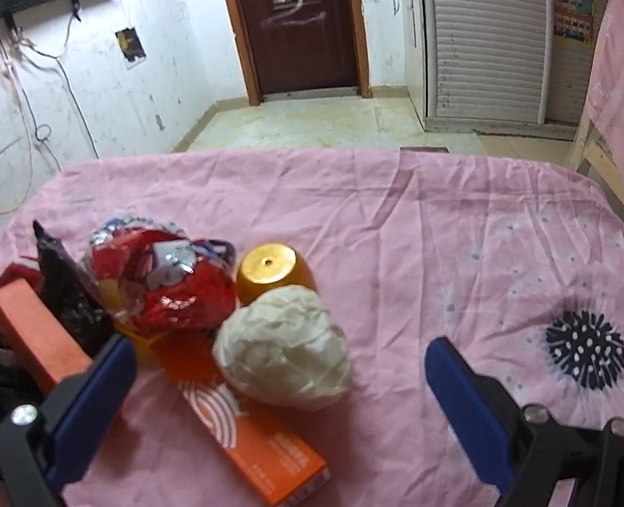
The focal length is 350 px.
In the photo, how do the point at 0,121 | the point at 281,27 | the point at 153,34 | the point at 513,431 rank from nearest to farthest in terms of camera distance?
1. the point at 513,431
2. the point at 0,121
3. the point at 153,34
4. the point at 281,27

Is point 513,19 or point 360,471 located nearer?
point 360,471

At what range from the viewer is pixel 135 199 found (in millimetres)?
277

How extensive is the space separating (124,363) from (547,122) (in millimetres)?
2369

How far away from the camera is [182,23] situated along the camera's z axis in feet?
6.272

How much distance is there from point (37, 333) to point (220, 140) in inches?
86.12

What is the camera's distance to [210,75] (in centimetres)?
233.3

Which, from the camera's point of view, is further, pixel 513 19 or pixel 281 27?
pixel 281 27

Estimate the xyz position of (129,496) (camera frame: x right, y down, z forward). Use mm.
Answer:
(-75, 106, 109)

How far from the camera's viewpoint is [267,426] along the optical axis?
11.5cm

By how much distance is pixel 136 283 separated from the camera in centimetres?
13.4

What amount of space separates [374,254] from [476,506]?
0.141 meters

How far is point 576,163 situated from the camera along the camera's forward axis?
4.206 ft

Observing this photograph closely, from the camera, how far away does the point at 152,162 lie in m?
0.312

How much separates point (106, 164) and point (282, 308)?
1.041 ft

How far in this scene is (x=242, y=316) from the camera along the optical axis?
0.128 meters

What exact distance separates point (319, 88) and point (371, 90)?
386mm

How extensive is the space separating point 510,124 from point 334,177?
2024mm

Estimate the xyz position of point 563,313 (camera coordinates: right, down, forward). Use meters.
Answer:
(0.135, 0.032, 0.151)

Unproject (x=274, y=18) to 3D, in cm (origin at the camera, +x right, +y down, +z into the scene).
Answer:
(-22.8, -164.0, 206.4)

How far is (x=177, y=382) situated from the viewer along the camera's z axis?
5.11 inches

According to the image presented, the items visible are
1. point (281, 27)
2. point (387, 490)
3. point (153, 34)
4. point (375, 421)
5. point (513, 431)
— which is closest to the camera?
point (513, 431)

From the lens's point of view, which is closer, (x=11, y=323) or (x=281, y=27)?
(x=11, y=323)
